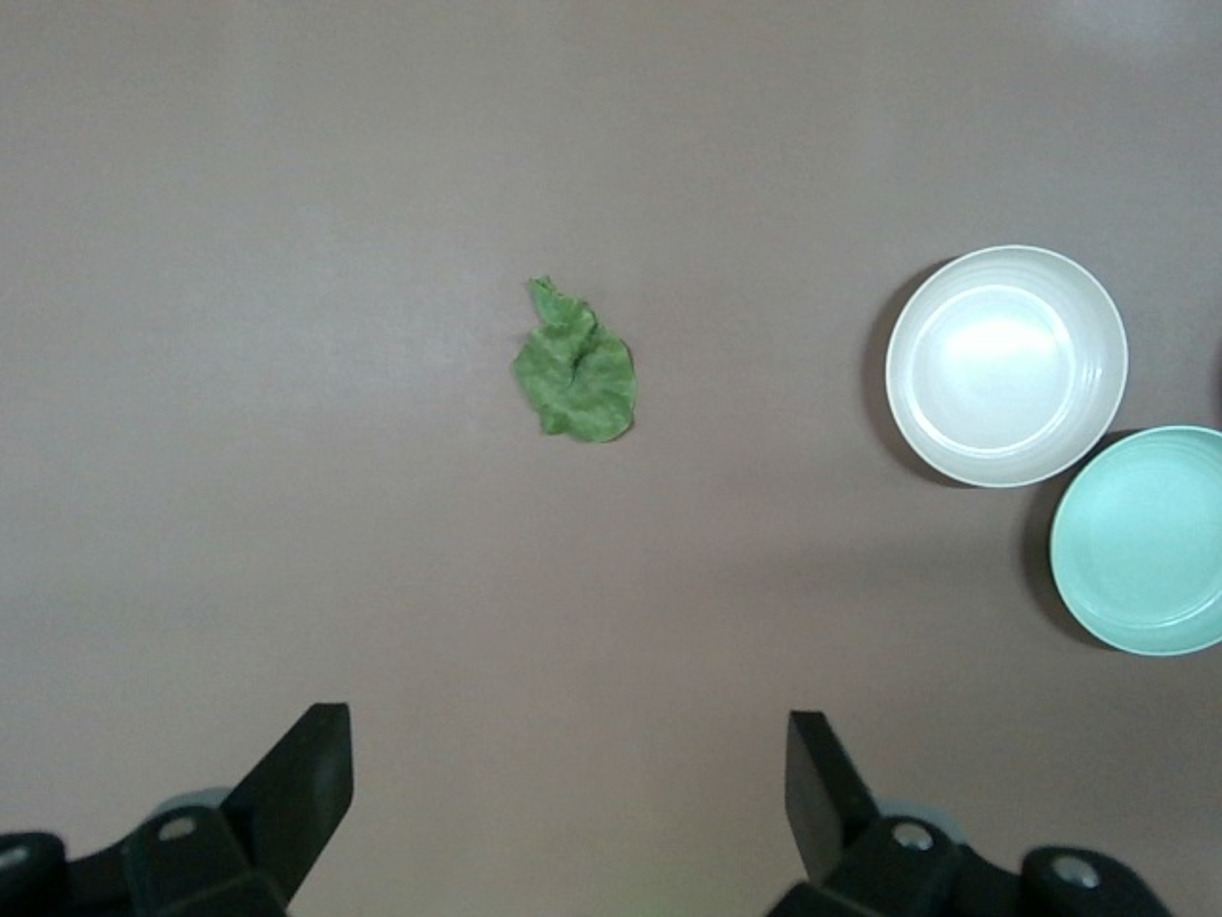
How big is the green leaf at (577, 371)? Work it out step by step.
Real size ≈ 10.7 cm
Edges: (565, 433), (591, 309)
Size in pixels = √((591 - 565)² + (433 - 309)²) = 127 px
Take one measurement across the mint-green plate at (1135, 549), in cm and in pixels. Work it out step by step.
Real size ≈ 19.0 cm
Edges: (1136, 434), (1136, 652)
Size in pixels = 652 - 434 = 218 px
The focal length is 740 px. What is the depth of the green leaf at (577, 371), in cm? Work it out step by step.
Depth = focal length × real size / size in pixels = 740 × 10.7 / 127 = 62.3 cm
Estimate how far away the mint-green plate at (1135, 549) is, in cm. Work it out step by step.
Depth = focal length × real size / size in pixels = 740 × 19.0 / 218 = 64.5 cm
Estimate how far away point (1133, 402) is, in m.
0.629
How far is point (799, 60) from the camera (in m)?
0.604
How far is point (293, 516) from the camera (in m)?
0.656
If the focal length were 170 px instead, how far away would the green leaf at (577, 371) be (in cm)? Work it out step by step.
Depth = focal length × real size / size in pixels = 170 × 10.7 / 127 = 14.3 cm
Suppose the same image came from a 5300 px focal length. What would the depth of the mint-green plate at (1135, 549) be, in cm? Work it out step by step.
Depth = focal length × real size / size in pixels = 5300 × 19.0 / 218 = 461.9 cm
